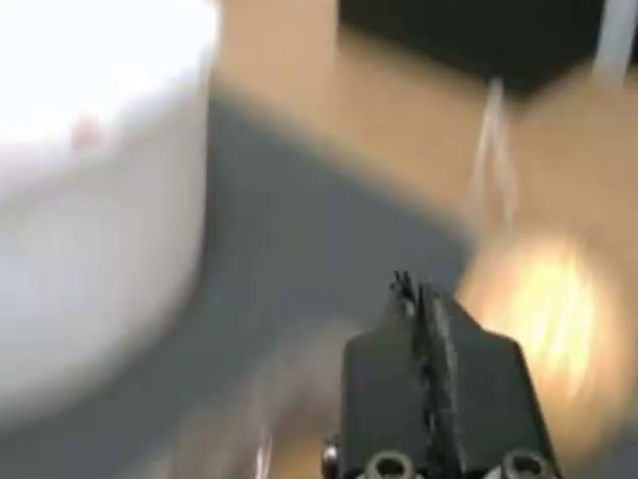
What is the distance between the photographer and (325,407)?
257 millimetres

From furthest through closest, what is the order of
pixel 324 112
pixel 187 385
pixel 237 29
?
pixel 237 29
pixel 324 112
pixel 187 385

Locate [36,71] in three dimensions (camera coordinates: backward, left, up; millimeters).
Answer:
(-388, 167, 74)

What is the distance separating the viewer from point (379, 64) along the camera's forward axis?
21.30 inches

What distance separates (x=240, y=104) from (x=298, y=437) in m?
0.27

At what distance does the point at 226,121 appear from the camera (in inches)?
17.97

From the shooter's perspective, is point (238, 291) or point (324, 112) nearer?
point (238, 291)

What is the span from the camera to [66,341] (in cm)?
25.9

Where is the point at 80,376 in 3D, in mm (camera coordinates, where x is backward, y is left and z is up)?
(-272, 103, -45)

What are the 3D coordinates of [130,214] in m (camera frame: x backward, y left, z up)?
(-0.258, 0.076, 0.007)

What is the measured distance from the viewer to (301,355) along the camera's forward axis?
0.28 meters

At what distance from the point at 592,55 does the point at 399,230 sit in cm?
29.0

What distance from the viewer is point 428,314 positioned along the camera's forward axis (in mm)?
132

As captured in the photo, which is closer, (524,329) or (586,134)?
(524,329)

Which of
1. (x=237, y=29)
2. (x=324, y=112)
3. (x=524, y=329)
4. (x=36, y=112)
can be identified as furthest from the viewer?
(x=237, y=29)

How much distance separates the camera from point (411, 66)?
53.6 centimetres

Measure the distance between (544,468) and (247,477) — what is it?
0.530 ft

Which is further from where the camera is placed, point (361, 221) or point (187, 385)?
point (361, 221)

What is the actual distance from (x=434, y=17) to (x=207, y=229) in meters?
0.25

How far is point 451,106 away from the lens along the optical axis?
47.9 cm

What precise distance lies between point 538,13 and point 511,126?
0.206 feet

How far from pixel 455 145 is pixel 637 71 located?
34.6 cm

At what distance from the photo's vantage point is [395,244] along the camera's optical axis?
0.34 meters
